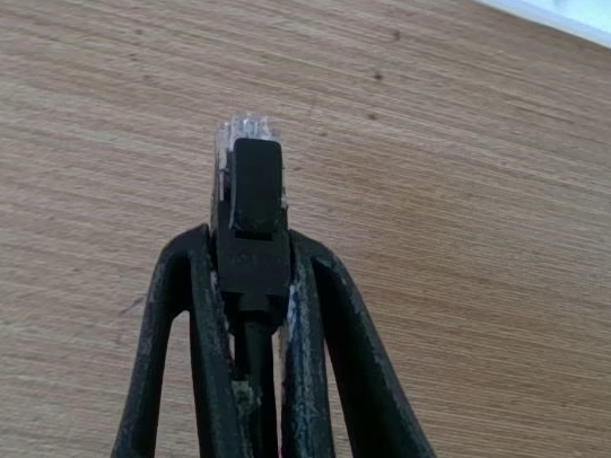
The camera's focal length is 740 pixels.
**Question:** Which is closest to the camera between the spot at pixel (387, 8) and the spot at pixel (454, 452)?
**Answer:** The spot at pixel (454, 452)

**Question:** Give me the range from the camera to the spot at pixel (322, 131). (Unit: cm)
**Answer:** 15.5 centimetres

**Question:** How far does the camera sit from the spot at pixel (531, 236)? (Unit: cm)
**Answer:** 16.5 centimetres

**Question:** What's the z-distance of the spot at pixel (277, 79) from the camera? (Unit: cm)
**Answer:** 15.6 centimetres

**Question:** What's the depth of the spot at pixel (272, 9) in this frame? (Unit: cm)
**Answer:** 16.0 centimetres

